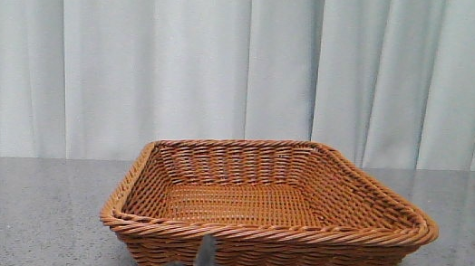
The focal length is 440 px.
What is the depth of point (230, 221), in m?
0.477
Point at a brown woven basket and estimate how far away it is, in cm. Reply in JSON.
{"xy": [303, 238], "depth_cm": 29.3}
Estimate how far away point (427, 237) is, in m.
0.297
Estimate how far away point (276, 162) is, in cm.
60.9
